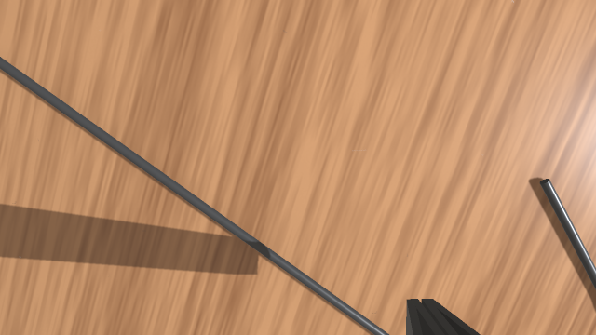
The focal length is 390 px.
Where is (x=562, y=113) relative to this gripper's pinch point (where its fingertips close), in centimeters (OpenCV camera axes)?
(6.6, -6.9, 3.2)

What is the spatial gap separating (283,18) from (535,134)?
4.25 inches

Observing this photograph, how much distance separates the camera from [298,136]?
153 mm

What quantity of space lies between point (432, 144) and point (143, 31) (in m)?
0.120

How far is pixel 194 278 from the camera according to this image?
0.162 metres

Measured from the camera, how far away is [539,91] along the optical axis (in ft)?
0.489

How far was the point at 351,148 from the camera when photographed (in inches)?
6.03

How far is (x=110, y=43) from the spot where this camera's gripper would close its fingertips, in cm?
14.8

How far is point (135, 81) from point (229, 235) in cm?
7.2

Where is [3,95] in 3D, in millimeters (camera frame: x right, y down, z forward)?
(-115, -28, 151)

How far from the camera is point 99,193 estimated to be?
0.157 metres

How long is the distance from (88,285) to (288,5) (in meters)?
0.141

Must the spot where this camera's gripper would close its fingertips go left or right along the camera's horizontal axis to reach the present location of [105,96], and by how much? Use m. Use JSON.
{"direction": "left", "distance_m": 0.113}

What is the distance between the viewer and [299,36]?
0.147 meters

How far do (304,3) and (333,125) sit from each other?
0.047 m

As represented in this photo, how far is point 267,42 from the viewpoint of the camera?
147 mm

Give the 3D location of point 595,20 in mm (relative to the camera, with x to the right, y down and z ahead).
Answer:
(112, -55, 145)

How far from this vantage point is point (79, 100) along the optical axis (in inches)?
5.95

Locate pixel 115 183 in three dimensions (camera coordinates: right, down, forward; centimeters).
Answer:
(-7.4, 0.7, 15.6)

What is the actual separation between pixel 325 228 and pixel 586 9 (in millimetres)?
129

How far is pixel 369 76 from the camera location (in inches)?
5.86
